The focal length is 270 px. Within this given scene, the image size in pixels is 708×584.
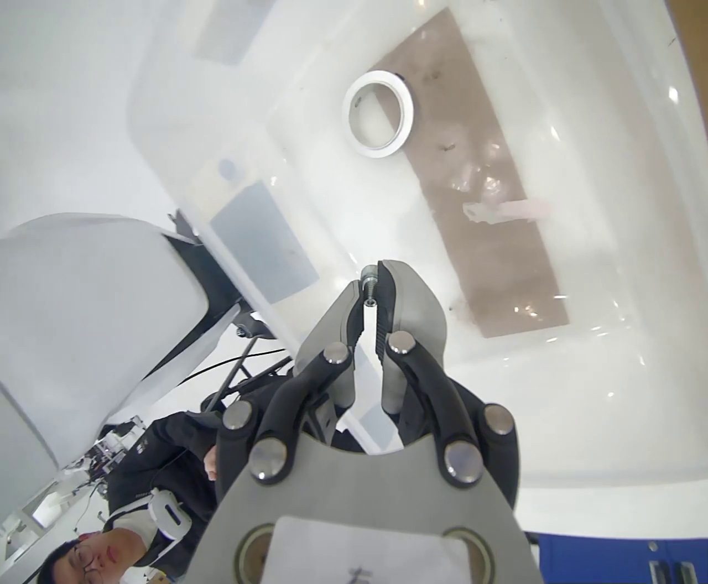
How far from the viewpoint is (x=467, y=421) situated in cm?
6.6

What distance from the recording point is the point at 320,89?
18.7 centimetres

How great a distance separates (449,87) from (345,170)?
3.44 inches

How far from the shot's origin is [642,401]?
0.192 m

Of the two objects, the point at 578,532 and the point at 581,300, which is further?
the point at 578,532

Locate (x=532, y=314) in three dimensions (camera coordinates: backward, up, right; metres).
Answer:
(-0.198, -0.029, 0.126)

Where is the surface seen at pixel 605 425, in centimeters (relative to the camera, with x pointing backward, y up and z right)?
(-21.2, -12.6, 20.3)

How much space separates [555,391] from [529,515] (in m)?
0.209

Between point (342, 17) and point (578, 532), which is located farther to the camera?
point (578, 532)

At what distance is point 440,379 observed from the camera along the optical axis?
0.253 feet

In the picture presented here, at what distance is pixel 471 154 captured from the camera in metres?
0.171

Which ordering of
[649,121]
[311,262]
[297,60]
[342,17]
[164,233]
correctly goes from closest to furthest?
[649,121] → [342,17] → [297,60] → [311,262] → [164,233]

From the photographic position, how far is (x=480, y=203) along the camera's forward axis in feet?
0.593

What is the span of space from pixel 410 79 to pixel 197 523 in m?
1.237

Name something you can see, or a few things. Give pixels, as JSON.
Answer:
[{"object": "smooth white ring", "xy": [379, 115]}, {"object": "clear tray", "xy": [170, 166]}]

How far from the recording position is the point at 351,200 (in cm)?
21.6

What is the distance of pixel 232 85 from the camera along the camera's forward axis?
0.207m

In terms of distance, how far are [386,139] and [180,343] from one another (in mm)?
331
